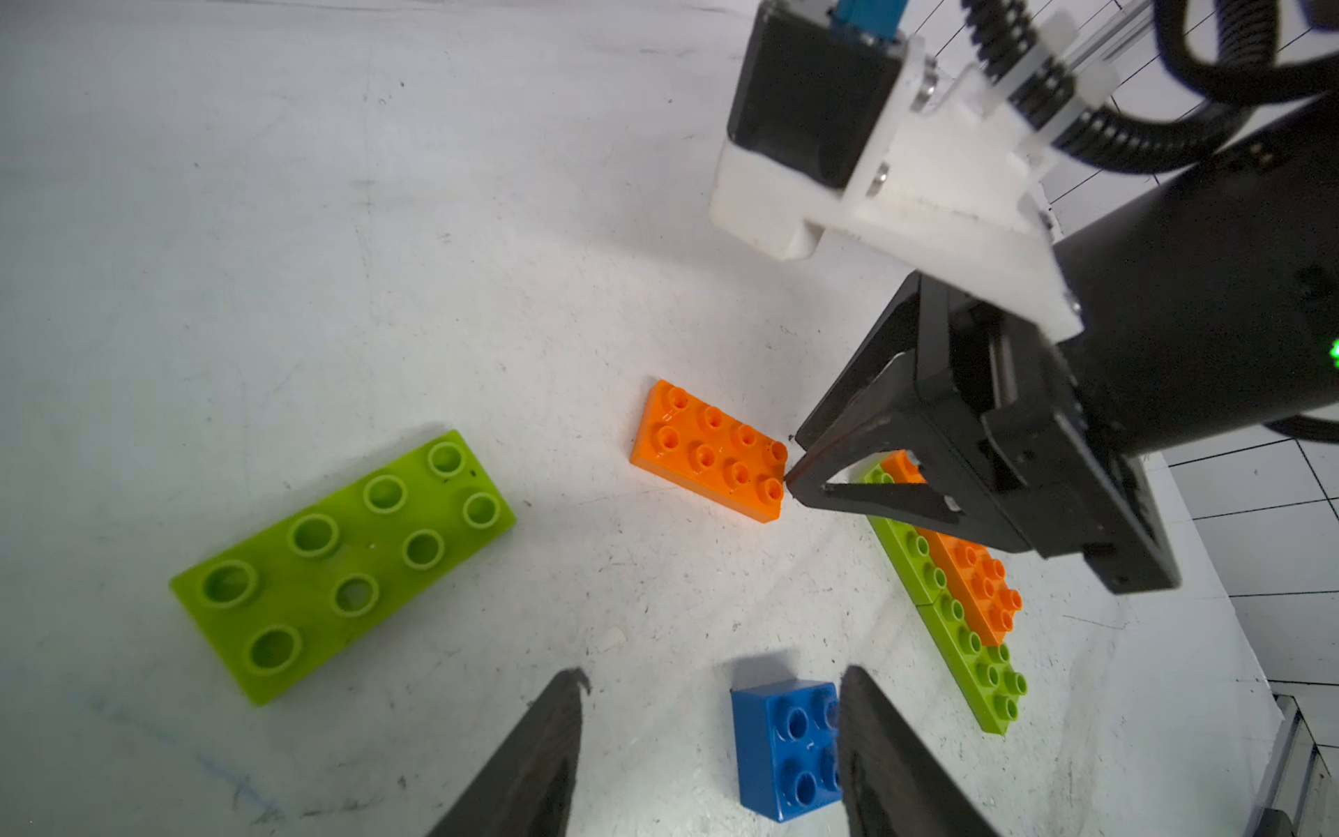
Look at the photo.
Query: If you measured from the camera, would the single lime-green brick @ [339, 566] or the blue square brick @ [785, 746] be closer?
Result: The single lime-green brick is nearer.
